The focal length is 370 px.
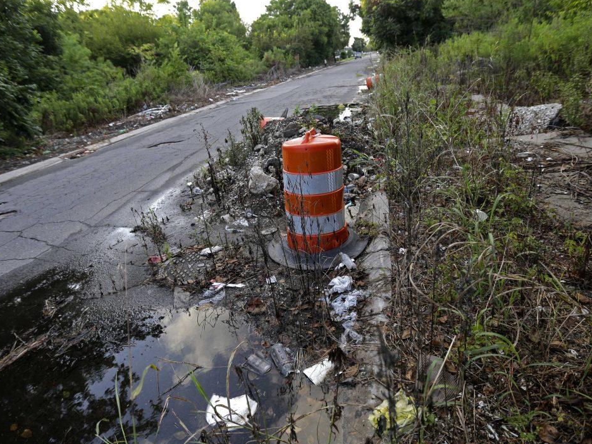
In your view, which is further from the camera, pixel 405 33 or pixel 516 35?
pixel 405 33

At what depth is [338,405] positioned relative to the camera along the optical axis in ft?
5.08

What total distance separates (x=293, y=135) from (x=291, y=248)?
2.85 m

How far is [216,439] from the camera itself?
1.94 m

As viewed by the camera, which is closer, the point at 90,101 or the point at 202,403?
the point at 202,403

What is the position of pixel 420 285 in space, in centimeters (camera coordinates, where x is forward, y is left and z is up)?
(248, -85, -43)

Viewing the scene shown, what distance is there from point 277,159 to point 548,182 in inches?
129

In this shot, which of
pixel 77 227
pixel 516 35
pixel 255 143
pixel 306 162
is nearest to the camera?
pixel 306 162

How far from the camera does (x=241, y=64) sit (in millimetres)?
20702

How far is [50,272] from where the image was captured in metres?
3.83

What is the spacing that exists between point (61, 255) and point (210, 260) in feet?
5.85

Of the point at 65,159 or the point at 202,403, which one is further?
the point at 65,159

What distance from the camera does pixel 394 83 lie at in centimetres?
606

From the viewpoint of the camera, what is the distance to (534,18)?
29.3ft

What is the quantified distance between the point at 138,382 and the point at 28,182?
6293mm

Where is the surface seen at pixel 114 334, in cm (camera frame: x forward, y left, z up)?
(290, 142, -88)

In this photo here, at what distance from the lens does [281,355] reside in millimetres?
2440

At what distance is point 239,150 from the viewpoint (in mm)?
6189

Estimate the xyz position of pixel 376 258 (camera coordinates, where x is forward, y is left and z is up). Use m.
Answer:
(3.17, -0.70, -0.31)

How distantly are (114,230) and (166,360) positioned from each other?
263 cm

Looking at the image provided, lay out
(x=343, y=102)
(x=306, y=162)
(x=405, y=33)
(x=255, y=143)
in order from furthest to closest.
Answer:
(x=405, y=33) → (x=343, y=102) → (x=255, y=143) → (x=306, y=162)

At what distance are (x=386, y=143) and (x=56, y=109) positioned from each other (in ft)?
34.8

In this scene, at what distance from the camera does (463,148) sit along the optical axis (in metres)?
4.19
